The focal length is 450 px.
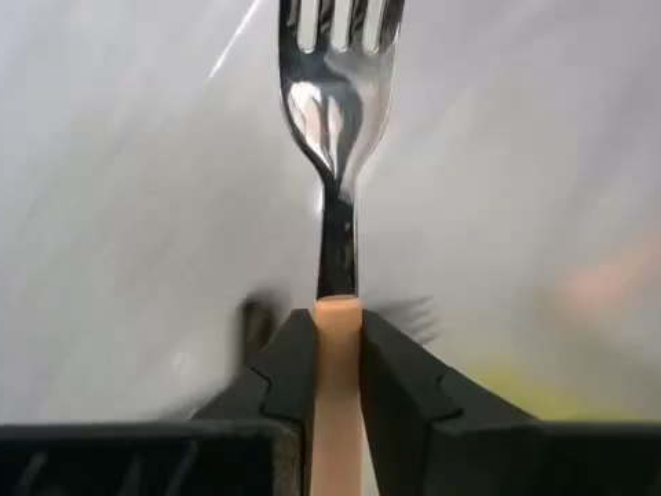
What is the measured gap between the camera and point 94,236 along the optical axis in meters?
0.17

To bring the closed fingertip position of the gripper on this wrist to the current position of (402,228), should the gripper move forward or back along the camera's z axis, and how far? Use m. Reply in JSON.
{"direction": "forward", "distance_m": 0.089}

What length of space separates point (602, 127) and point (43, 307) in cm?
25.6

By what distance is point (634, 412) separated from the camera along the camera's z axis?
235 mm

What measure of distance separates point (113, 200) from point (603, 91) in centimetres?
21.8

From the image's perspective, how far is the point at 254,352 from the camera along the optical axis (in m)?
0.19

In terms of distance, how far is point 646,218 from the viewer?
221 mm

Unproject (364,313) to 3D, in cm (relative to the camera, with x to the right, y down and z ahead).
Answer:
(0.7, 1.5, 10.3)

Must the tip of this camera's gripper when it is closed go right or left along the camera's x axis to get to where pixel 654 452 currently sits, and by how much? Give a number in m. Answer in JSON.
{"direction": "right", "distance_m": 0.025}

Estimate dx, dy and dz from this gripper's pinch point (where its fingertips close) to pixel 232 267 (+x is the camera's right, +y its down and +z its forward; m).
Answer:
(-0.043, -0.012, 0.076)

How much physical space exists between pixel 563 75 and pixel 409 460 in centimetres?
19.6

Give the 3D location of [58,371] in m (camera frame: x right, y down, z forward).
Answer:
(-0.114, 0.052, 0.177)

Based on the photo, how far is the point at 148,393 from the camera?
7.31 inches

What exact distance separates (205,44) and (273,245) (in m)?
0.09

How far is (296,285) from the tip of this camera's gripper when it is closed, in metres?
0.09

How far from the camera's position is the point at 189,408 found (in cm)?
19.0

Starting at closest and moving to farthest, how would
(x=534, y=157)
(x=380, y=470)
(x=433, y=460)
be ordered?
(x=433, y=460) → (x=380, y=470) → (x=534, y=157)

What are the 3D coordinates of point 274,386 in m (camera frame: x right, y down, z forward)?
(-0.009, 0.021, 0.067)

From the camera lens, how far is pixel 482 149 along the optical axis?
20.2 cm

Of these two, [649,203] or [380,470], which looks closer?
[380,470]

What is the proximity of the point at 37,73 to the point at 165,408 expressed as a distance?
0.14 meters

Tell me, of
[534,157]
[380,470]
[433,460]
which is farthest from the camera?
[534,157]

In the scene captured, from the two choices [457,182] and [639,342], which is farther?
[639,342]

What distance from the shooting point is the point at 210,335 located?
0.19m

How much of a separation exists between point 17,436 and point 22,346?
17.6 cm

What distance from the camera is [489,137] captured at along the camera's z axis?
0.20 m
